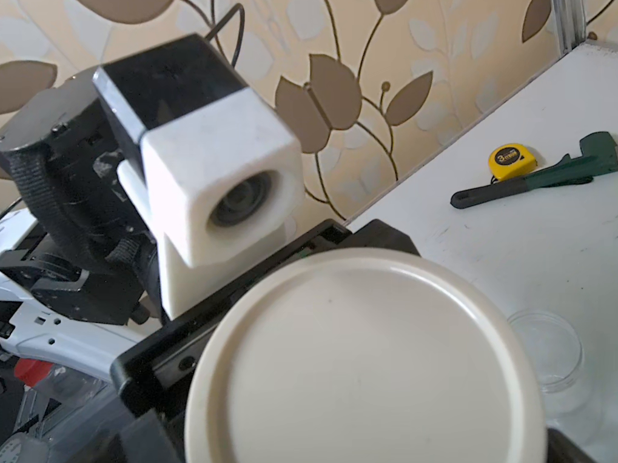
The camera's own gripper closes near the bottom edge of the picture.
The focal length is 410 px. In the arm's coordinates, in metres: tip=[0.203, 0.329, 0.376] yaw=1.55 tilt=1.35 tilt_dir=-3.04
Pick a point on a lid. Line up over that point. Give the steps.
Lid: at (359, 419)
Where the gripper would land: (325, 454)
Error right in the image ~ 0.011 m
Error up in the image ~ 0.004 m
Image right, in the arm's axes = (cos(yaw), sin(yaw)) = (cos(1.55), sin(1.55)) = (0.021, 1.000)
Image up, in the arm's axes = (-sin(yaw), cos(yaw)) = (-1.000, 0.021)
Move = error right * image right + error up * image up = 0.011 * (0.021, 1.000) + 0.004 * (-1.000, 0.021) = (-0.004, 0.011) m
Target = tip + move = (0.203, 0.329) + (-0.004, 0.011) = (0.199, 0.340) m
Distance to move = sqrt((-0.004)**2 + 0.011**2) = 0.012 m
Lined up before the move (within 0.02 m)? 0.012 < 0.02, so yes
